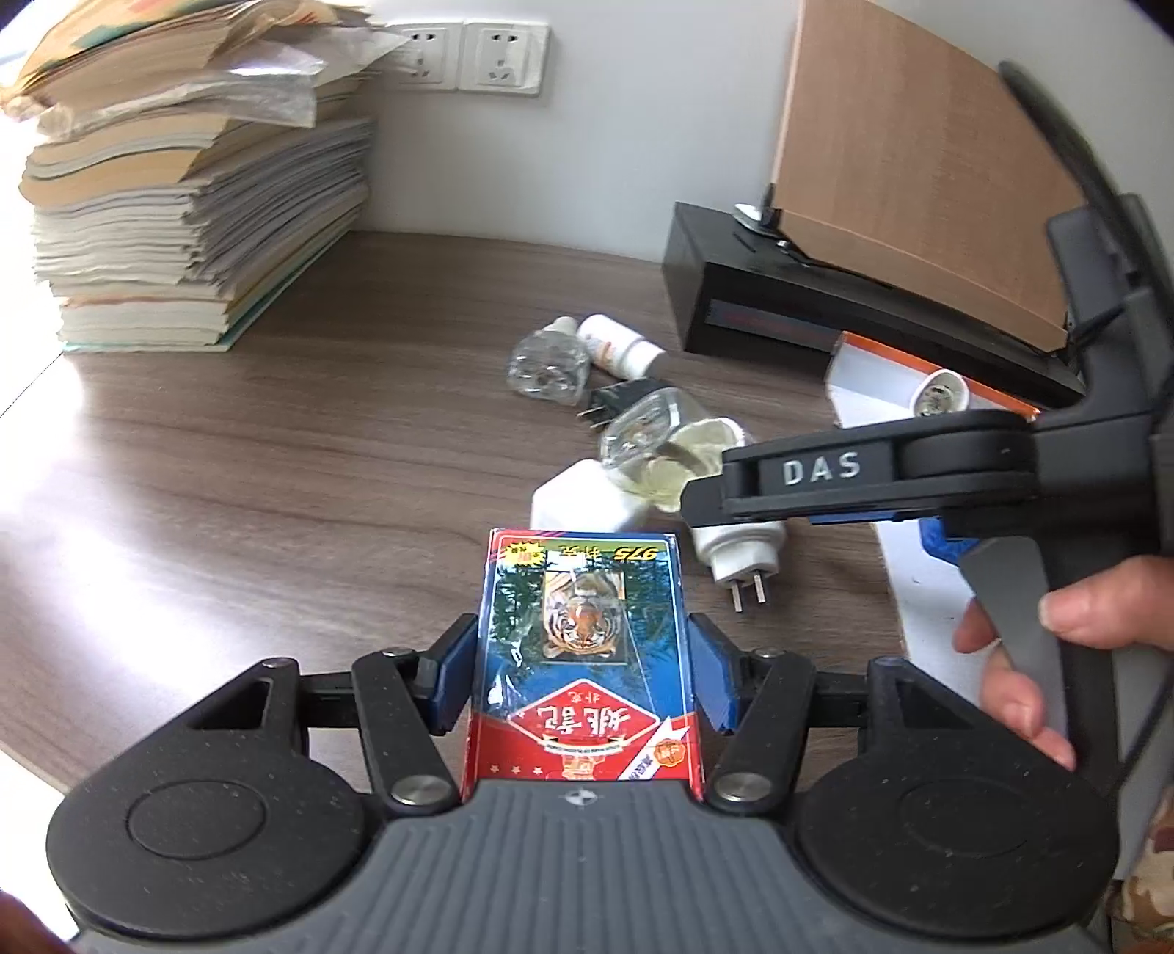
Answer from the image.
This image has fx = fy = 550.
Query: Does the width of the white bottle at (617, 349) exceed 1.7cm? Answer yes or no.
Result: Yes.
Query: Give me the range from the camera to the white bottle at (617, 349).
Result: 34.4cm.
